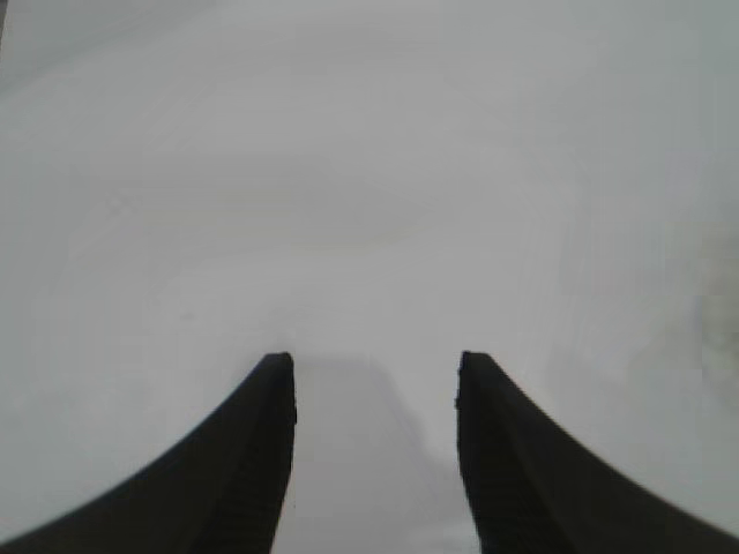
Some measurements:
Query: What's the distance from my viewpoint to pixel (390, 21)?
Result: 40.5 cm
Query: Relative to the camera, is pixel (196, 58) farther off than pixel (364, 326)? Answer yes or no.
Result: Yes
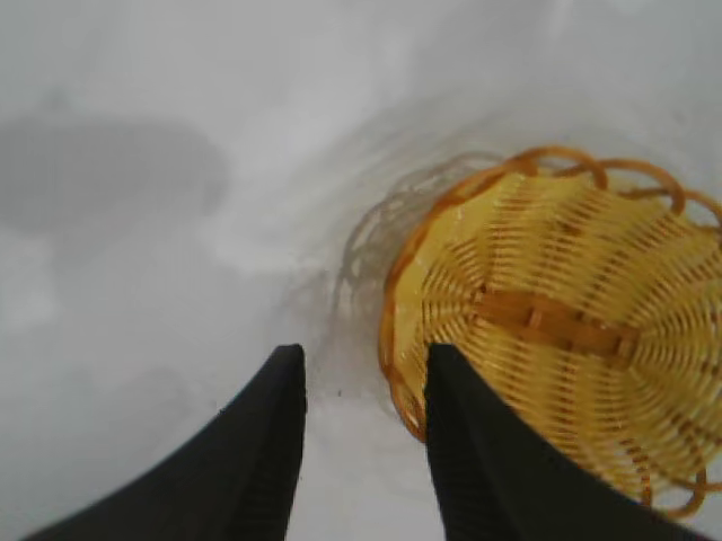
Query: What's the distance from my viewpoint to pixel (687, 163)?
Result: 27.1 cm
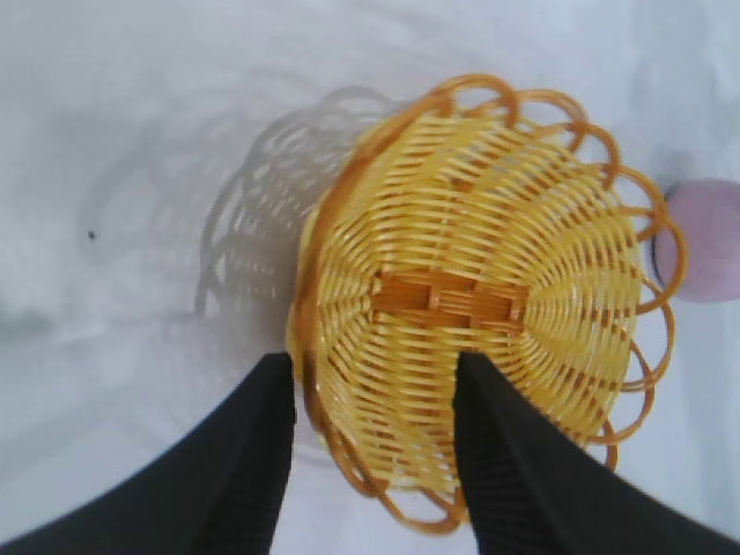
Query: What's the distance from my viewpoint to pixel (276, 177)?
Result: 18.9 cm
